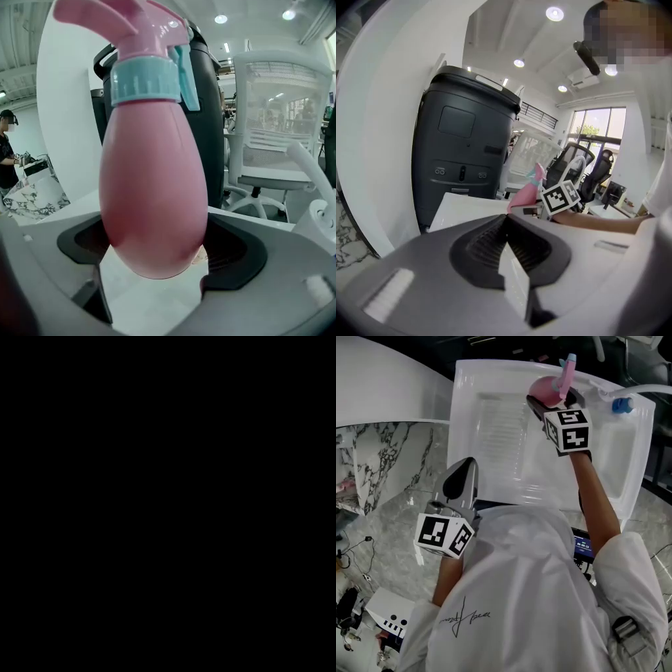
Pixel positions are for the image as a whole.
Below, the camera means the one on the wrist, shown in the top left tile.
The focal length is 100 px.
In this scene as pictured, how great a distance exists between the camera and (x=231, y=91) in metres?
3.83

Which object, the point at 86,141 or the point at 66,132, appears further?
the point at 86,141

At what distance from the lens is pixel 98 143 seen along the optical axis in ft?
1.39

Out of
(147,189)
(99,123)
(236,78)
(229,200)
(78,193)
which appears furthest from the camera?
(229,200)

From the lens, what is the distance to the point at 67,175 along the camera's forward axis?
1.064 ft

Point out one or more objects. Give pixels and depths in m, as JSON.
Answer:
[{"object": "bottle", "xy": [154, 163], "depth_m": 0.043}]

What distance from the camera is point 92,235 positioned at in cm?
4.8

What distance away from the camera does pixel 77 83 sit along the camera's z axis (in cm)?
26.9

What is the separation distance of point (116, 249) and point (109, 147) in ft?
0.24

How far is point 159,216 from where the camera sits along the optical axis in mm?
47

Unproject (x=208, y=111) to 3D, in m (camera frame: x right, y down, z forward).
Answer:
(0.136, -0.185, 0.308)

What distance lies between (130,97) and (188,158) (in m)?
0.04

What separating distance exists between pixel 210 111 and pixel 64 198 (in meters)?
0.87

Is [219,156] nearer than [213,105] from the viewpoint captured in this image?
No

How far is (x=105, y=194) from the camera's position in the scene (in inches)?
1.94

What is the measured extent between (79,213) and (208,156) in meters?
0.44

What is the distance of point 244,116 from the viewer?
348mm

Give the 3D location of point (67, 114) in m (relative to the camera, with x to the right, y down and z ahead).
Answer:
(-0.406, -0.216, 0.281)
